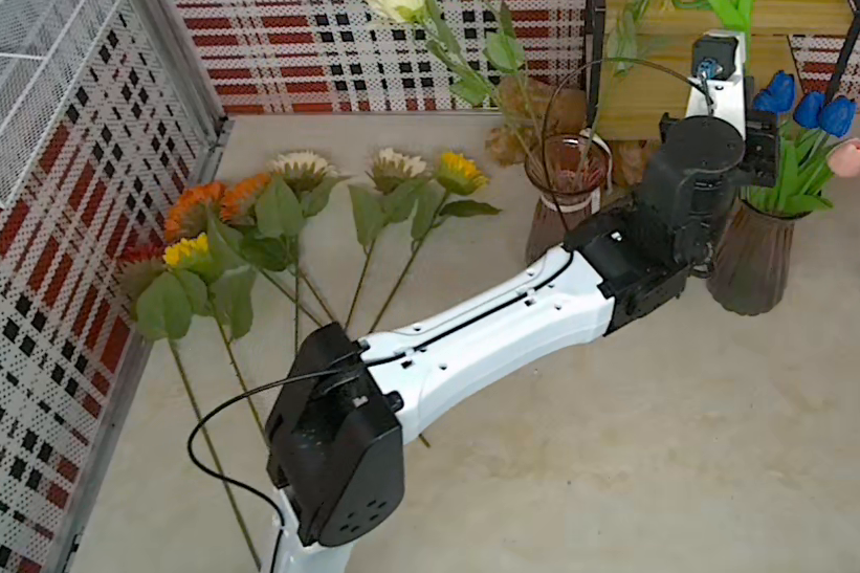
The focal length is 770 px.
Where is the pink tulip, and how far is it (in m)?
(847, 159), 0.769 m
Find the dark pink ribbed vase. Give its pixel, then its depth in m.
(754, 284), 0.961 m
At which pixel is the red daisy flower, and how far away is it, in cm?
(135, 265), 100.8 cm
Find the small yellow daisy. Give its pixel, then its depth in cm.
(181, 248), 100.9 cm
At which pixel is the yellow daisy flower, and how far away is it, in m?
(456, 173), 1.102 m
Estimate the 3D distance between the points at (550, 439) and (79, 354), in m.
0.58
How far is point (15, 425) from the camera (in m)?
0.82
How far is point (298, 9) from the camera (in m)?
1.14
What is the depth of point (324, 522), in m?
0.48
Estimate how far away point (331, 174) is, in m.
1.14
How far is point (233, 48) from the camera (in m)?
1.19
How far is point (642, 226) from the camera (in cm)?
60.8
